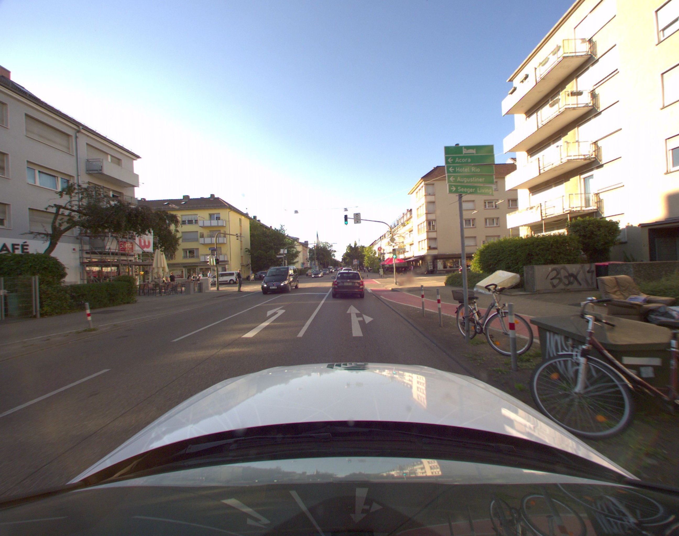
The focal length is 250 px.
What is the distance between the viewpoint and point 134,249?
1961 cm

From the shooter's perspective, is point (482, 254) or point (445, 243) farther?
point (445, 243)

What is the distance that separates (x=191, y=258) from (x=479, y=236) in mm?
45983

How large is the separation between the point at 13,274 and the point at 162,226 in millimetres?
5465

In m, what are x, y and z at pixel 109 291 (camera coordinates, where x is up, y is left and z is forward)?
(-1.21, 11.39, 12.33)

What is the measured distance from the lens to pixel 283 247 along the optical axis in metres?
45.8

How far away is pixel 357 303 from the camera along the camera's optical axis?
11275mm

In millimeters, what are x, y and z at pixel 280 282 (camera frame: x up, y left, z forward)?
(-1084, 4370, 17391)

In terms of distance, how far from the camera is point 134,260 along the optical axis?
22340mm

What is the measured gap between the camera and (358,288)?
41.6ft

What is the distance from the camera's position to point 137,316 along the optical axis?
9659 millimetres

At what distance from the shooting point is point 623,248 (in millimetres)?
12516

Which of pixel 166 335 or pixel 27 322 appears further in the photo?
pixel 27 322

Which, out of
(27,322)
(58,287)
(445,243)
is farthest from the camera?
(445,243)

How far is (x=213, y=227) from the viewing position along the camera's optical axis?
1624 inches

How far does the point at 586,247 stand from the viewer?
1223cm

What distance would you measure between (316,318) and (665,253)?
14566mm

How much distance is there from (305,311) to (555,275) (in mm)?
10508

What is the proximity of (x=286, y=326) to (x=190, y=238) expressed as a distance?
4241cm

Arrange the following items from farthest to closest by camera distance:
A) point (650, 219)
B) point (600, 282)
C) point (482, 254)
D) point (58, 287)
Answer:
point (482, 254) > point (650, 219) > point (58, 287) > point (600, 282)

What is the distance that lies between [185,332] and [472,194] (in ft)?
25.3

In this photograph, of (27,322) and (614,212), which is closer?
(27,322)

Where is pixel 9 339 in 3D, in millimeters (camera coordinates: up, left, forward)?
(-1891, 8771, 6652)
